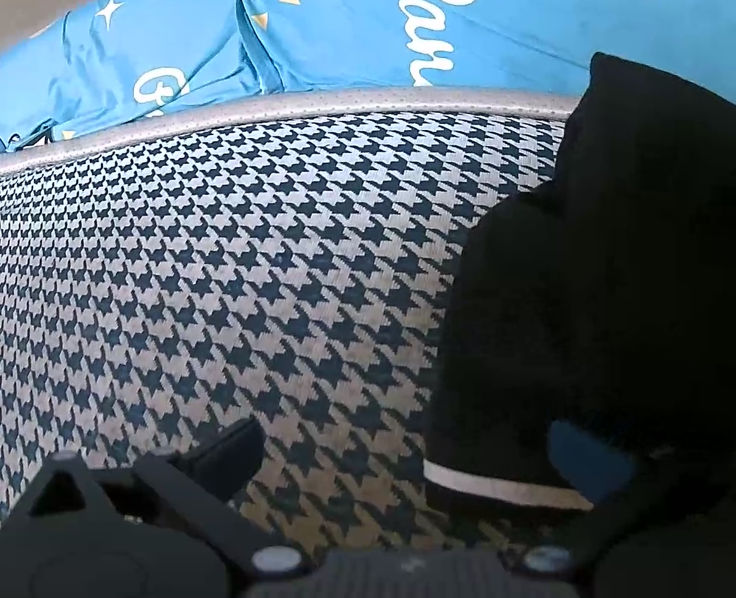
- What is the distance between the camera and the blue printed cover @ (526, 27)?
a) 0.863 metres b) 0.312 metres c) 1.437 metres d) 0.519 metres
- b) 0.312 metres
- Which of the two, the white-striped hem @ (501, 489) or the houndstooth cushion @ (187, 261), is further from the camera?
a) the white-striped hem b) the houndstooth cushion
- b) the houndstooth cushion
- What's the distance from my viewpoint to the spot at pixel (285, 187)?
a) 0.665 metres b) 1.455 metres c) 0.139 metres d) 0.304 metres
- d) 0.304 metres
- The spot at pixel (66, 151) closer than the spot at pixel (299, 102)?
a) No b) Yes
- a) No
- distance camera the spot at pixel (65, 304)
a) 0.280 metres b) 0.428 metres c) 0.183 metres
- a) 0.280 metres
